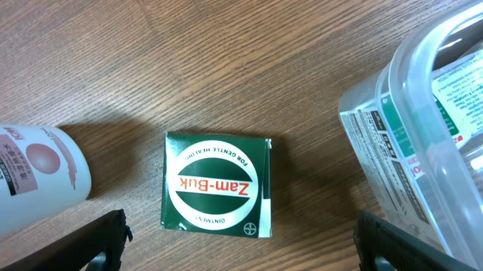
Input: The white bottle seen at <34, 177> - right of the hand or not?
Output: Nope
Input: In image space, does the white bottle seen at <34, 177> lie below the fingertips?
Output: Nope
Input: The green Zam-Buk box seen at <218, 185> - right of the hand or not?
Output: Nope
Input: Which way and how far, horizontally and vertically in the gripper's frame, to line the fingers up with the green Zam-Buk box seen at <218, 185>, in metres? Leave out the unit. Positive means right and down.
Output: [-0.014, 0.022]
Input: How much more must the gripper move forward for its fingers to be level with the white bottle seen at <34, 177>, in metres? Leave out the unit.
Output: 0.041
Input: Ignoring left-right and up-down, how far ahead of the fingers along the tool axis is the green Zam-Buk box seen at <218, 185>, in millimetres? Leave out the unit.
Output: 52
